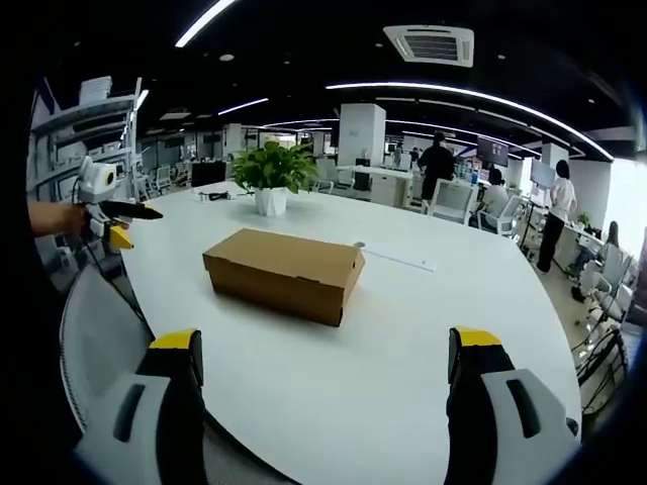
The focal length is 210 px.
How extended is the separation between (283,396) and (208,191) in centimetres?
160.3

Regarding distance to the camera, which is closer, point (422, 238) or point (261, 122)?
point (422, 238)

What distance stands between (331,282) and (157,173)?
578.3cm

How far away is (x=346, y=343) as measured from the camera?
0.325 metres

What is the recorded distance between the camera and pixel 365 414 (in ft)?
0.666

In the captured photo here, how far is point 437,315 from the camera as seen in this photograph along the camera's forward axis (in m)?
0.377

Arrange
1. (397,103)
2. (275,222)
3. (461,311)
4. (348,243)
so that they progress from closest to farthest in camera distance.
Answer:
(461,311)
(348,243)
(275,222)
(397,103)

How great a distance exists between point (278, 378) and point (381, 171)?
347.4 centimetres

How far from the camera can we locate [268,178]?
32.31 inches

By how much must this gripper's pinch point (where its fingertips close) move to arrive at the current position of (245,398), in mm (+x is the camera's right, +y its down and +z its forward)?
(-119, 161, 87)

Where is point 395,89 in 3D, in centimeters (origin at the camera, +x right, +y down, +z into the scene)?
(163.3, -343.8, 379.6)

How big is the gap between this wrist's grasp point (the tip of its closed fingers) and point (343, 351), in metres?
0.221

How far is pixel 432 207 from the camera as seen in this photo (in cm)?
197.6

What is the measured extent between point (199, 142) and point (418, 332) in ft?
24.326

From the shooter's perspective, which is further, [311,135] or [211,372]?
[311,135]

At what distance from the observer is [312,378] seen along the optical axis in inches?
10.22

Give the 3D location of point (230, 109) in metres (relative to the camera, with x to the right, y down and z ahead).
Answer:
(-2.769, -3.846, 5.020)

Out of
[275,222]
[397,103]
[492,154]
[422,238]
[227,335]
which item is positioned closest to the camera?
[227,335]

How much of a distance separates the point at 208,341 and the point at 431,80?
4.463 metres

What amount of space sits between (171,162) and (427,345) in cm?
737.6

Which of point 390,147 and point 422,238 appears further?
point 390,147

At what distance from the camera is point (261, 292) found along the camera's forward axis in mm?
379

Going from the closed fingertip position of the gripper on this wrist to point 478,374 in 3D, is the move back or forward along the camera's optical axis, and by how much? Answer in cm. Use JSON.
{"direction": "back", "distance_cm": 7.2}

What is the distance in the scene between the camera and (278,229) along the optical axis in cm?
77.2

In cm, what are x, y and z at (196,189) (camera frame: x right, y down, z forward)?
(-109.3, -42.6, 155.3)

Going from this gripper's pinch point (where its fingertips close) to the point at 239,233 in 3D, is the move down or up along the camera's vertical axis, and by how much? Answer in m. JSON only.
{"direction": "up", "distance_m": 0.068}

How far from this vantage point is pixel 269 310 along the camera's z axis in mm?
388
